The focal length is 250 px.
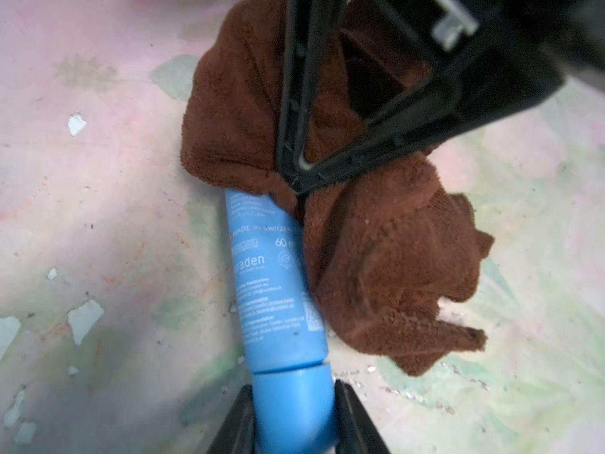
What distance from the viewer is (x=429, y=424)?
3.91 inches

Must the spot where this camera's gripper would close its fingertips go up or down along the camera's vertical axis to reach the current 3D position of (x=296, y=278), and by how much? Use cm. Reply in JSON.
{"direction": "up", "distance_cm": 3.8}

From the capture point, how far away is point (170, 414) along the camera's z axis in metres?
0.094

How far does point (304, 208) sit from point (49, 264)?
113mm

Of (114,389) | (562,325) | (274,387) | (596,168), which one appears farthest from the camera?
(596,168)

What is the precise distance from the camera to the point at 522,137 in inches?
5.64

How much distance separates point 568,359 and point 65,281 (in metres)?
0.221

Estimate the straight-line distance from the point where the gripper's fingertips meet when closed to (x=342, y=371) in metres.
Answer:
0.020

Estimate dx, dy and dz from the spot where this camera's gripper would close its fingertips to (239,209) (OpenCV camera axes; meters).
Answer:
(-0.022, -0.060, 0.002)

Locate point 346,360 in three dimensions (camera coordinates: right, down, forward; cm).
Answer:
(1.8, 5.2, 10.3)

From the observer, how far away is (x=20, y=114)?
12.8 cm

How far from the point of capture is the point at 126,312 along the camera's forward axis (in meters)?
0.104

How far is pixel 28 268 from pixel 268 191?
110 mm

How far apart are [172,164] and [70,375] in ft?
0.304

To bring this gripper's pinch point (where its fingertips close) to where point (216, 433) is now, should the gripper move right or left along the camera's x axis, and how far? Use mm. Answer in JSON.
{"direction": "left", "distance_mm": 31}

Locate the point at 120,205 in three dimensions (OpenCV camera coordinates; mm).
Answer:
(-86, -9, 117)

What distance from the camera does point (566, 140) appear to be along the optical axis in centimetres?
14.5

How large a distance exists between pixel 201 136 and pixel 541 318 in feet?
0.536

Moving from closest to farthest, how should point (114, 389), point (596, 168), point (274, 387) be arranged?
1. point (274, 387)
2. point (114, 389)
3. point (596, 168)

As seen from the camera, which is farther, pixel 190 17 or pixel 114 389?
pixel 190 17

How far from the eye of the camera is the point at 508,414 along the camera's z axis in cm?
10.3

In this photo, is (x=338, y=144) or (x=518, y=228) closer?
(x=338, y=144)

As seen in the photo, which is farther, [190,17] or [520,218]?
[190,17]

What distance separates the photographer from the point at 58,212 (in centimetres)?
11.5

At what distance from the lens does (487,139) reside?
0.464ft

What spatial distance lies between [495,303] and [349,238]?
0.285 feet

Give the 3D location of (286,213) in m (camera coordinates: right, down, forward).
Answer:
(-0.006, -0.004, 0.096)
